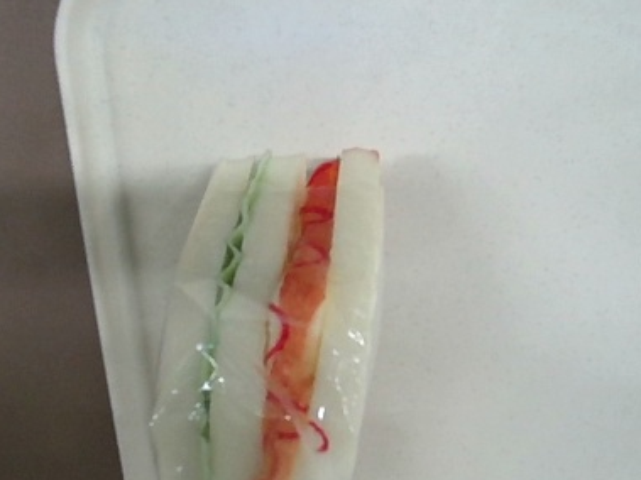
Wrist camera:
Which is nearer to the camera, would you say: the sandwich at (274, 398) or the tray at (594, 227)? the sandwich
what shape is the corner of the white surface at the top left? It's a rounded corner.
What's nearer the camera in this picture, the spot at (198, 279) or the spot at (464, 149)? the spot at (198, 279)
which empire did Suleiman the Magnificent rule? He ruled the Ottoman Empire.
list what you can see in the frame A sandwich with green and red-orange fillings, lying in a white tray on a dark brownish-grey background.
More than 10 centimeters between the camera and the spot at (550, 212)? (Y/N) Y
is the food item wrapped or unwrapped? wrapped in clear plastic
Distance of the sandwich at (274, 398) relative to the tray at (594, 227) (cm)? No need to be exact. 14 centimeters
